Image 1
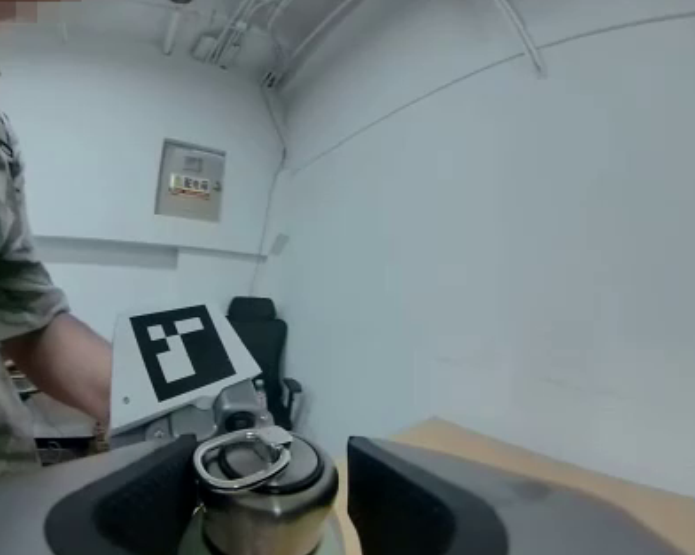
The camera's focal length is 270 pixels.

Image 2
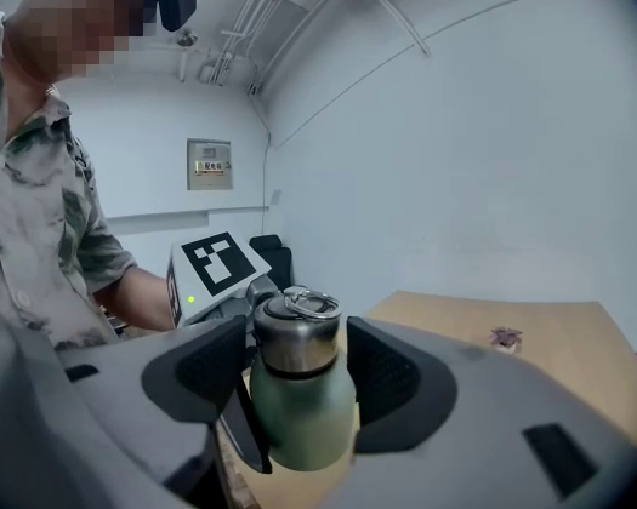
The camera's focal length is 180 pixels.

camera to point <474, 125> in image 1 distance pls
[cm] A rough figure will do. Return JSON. {"value_cm": 110}
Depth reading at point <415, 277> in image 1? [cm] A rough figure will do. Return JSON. {"value_cm": 125}
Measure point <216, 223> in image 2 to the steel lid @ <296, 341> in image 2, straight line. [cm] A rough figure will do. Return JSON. {"value_cm": 202}
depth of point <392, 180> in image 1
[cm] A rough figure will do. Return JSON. {"value_cm": 140}
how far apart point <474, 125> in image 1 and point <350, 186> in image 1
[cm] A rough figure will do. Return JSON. {"value_cm": 75}
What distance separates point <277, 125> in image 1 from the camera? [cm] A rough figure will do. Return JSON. {"value_cm": 220}
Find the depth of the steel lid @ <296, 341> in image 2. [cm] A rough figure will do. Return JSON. {"value_cm": 9}
